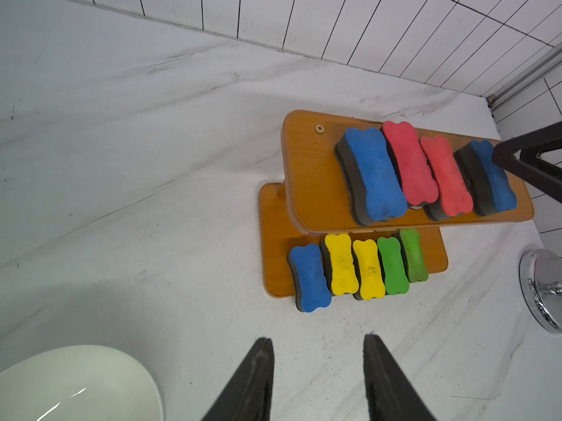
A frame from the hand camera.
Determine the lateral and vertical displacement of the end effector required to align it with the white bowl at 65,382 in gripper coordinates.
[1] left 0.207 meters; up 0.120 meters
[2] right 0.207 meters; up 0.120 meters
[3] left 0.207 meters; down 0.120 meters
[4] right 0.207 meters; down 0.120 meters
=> 3
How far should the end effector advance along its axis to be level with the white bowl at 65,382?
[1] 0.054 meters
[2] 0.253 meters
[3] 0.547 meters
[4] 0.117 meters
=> 1
